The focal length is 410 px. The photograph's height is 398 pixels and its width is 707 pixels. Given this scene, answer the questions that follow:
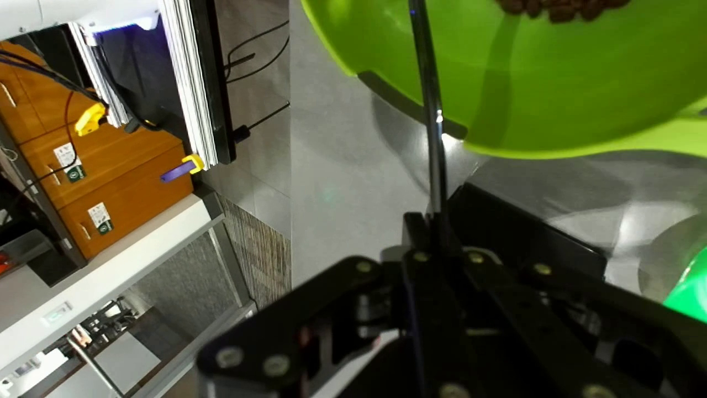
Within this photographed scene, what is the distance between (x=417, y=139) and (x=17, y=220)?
7.518ft

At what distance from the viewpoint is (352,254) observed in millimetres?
436

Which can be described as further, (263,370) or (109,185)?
(109,185)

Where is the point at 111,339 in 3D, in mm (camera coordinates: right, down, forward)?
(-2534, 1472, 4242)

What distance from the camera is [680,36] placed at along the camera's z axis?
0.161m

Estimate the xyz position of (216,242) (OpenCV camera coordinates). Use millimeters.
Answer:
(-949, 300, 2800)

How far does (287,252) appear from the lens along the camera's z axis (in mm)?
2433

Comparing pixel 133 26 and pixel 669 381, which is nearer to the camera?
pixel 669 381

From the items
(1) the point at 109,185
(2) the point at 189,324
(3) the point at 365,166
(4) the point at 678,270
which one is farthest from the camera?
(2) the point at 189,324

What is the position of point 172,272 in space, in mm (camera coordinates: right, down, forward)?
(-1675, 674, 3729)

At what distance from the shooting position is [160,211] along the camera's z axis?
235.3 cm

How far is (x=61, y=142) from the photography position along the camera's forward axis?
168.7 cm

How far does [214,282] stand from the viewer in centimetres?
326.5

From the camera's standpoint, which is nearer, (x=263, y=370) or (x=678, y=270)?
(x=263, y=370)

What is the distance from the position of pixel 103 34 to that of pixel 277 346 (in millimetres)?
713

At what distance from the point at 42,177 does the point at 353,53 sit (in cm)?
196.8

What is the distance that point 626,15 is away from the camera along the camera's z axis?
0.181 metres

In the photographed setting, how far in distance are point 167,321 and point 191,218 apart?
271.5cm

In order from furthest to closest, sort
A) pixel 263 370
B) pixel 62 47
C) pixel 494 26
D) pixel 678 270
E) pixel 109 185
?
pixel 109 185 → pixel 62 47 → pixel 678 270 → pixel 494 26 → pixel 263 370

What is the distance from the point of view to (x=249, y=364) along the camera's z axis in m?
0.083

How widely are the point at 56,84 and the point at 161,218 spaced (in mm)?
942

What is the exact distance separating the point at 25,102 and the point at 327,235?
1.662m

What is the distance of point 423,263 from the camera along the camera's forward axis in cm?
12.4
